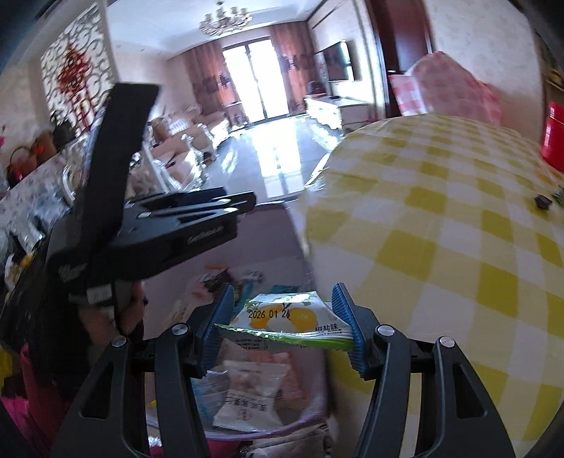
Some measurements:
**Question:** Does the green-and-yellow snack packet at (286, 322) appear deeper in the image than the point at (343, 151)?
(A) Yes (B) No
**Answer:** (B)

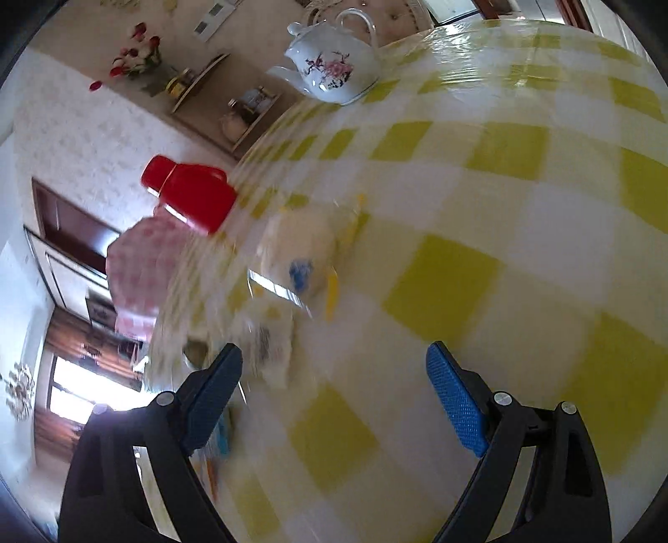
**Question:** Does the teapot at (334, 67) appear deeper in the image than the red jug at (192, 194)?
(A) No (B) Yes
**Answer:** (A)

